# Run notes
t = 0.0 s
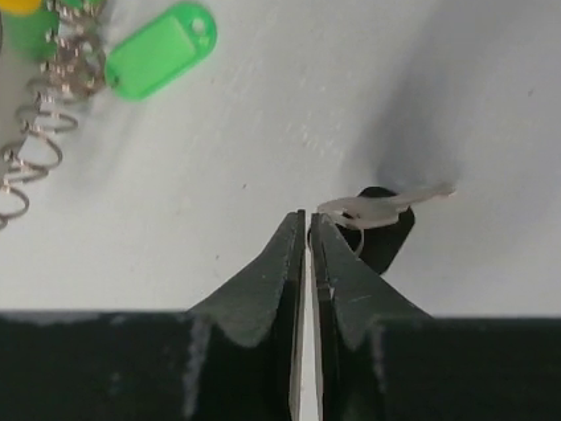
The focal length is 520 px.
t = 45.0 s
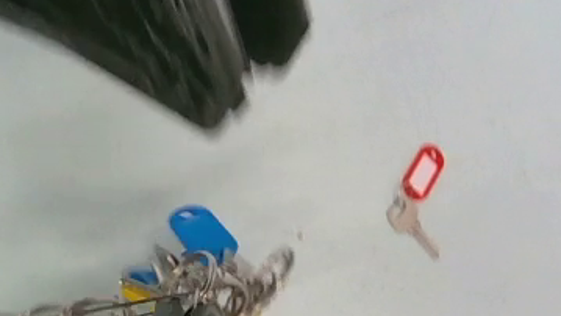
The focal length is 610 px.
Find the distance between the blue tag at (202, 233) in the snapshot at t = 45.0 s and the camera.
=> 0.371 m.
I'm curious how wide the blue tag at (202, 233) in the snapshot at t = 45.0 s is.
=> 0.042 m.
